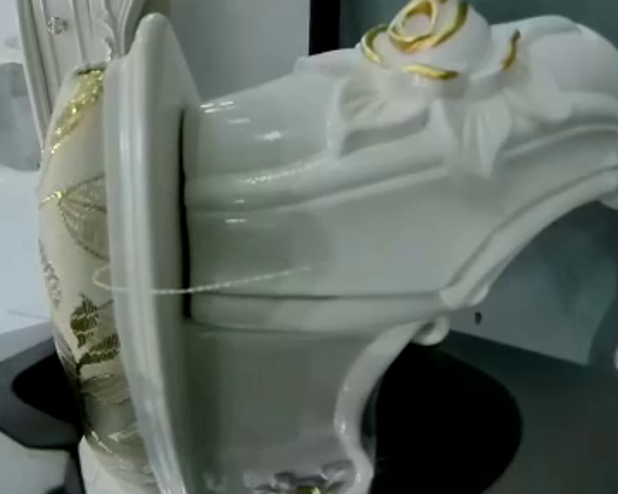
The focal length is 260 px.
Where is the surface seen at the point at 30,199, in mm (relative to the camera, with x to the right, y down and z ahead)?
(-1137, -141, 673)

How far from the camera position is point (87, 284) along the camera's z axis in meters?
0.053

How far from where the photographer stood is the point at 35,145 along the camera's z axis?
22.74 inches

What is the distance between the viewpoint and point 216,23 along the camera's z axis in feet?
1.879

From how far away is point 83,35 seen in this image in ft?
0.764

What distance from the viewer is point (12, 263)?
81.0 cm

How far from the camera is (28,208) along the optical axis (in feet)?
2.269

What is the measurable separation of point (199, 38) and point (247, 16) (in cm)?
17.1

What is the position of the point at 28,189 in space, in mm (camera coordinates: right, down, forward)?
(-1123, -182, 648)

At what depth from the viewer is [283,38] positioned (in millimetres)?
665

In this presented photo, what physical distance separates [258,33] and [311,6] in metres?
0.203

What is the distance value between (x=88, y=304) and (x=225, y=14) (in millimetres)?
896

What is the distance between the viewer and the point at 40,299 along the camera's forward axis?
0.982 metres

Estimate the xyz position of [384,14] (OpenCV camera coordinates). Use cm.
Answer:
(22.4, -54.2, 49.9)

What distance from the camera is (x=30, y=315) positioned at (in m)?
1.009
